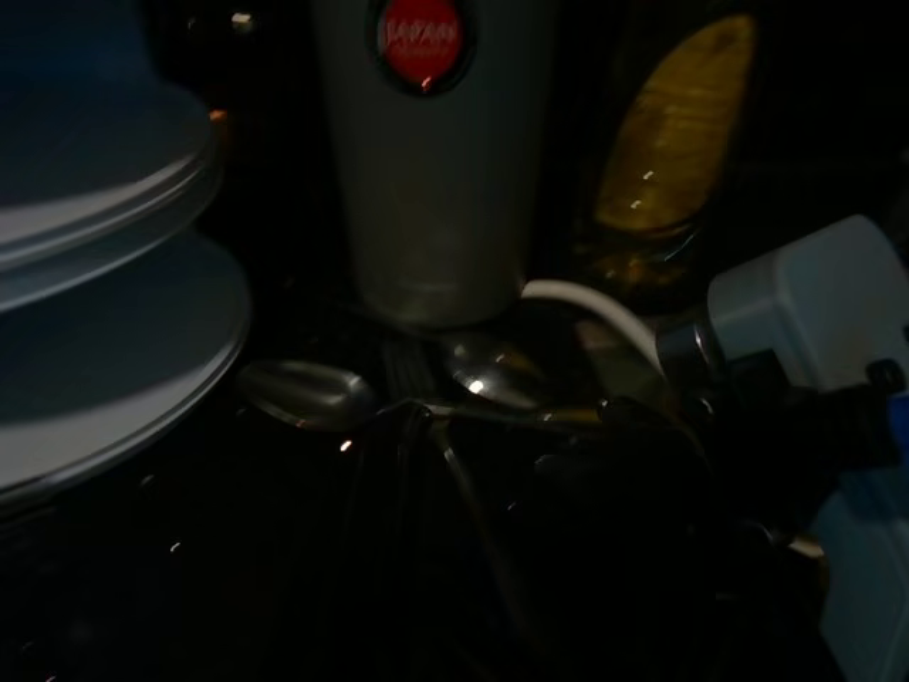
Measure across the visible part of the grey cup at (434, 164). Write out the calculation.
Physical size ≈ 10.6 cm
Edge pixels: (337, 164), (539, 164)
Apparent size = 539 - 337 = 202 px
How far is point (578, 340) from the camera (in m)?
0.348
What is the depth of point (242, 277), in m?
0.344
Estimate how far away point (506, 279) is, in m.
0.343
